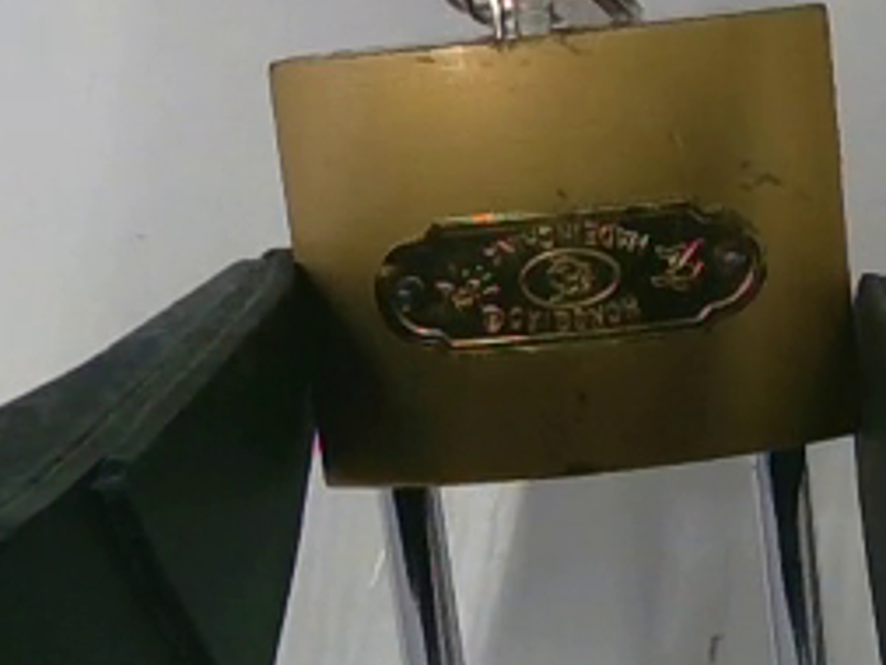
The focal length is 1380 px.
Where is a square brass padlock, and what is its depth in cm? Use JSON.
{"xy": [569, 243], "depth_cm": 13.4}
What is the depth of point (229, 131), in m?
0.253
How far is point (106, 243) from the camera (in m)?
0.251
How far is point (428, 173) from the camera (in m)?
0.135
